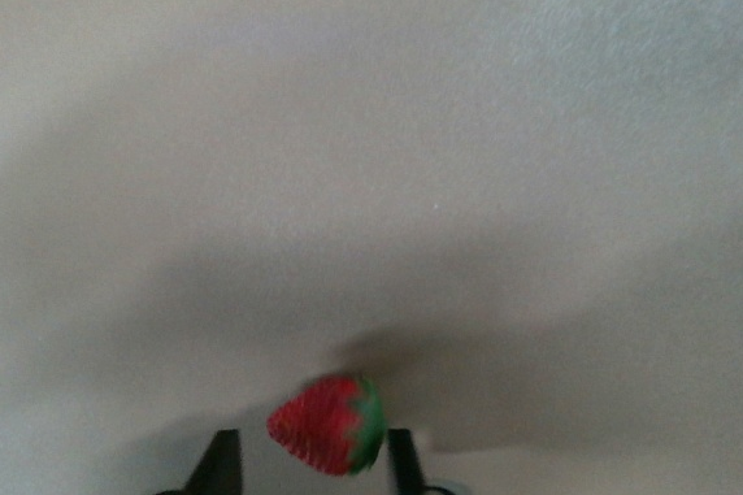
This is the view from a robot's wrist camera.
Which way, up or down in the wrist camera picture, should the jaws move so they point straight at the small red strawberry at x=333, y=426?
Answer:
up
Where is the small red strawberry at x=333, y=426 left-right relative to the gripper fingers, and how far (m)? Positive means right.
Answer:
+0.007
